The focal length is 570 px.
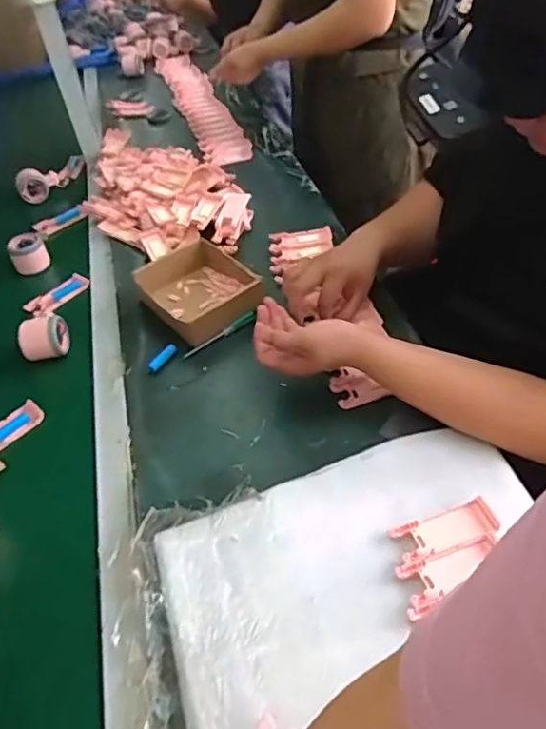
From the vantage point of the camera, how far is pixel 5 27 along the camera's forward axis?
1.63m

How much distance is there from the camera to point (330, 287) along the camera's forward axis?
30.20 inches

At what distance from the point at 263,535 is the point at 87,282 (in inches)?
22.03

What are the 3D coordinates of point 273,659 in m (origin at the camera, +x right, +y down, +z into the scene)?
(0.000, 0.255, 0.512)

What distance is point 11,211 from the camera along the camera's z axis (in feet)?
3.69

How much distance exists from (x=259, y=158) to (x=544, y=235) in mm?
688

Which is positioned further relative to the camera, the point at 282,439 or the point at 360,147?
the point at 360,147

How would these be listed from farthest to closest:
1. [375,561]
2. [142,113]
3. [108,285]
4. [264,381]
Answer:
[142,113]
[108,285]
[264,381]
[375,561]

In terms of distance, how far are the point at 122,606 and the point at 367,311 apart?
0.50 m

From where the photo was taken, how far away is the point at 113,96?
1.54 meters

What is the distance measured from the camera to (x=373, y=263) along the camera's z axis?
843 millimetres

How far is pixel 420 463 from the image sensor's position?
631 mm

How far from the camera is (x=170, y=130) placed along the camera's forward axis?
52.27 inches

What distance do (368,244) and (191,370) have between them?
319mm

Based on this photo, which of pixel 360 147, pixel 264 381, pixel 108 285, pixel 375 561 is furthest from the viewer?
pixel 360 147

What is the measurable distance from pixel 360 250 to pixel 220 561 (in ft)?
1.58

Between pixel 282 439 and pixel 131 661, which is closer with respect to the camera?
pixel 131 661

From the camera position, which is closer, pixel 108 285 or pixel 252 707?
pixel 252 707

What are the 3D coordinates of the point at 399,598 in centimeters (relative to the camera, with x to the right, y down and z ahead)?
(11.7, 21.5, 54.3)

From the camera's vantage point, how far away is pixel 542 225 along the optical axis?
2.248 feet

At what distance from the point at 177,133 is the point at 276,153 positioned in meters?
0.26

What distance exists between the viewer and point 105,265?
3.227 ft

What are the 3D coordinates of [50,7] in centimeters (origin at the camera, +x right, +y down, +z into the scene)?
(-40.1, -64.5, 100.4)
